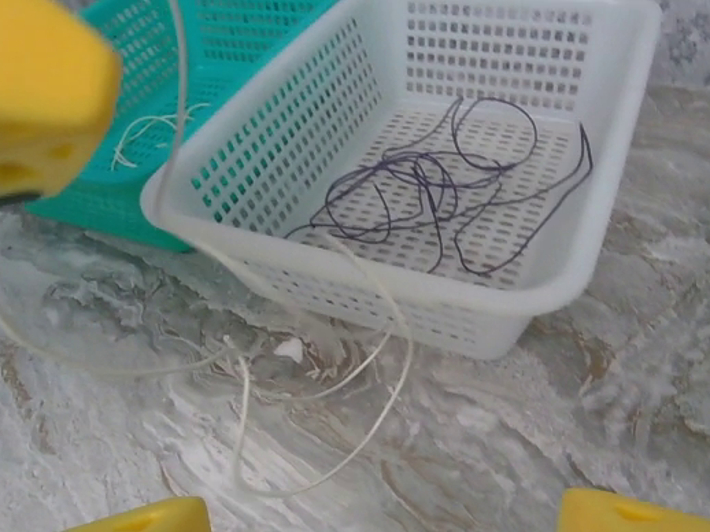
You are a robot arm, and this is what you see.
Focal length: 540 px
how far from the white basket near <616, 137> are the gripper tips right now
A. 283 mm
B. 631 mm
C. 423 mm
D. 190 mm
A.
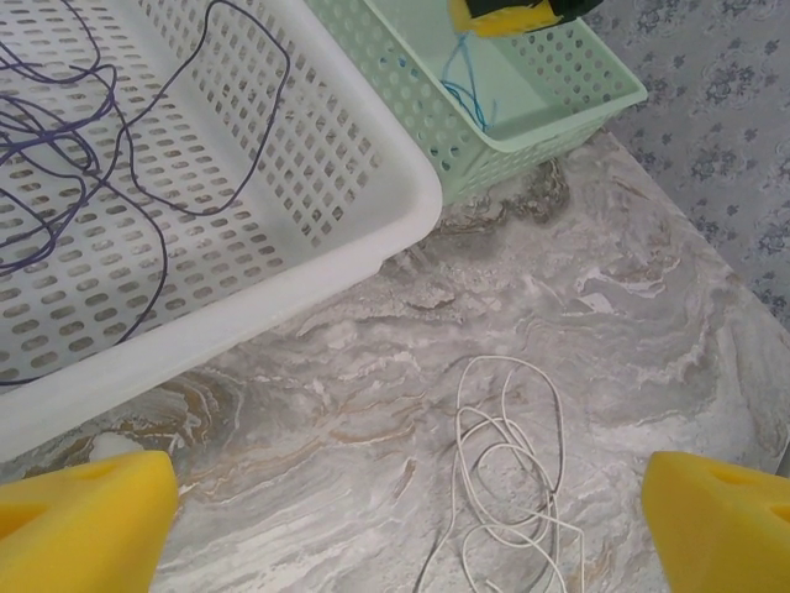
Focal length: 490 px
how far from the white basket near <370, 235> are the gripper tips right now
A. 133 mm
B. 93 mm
A.
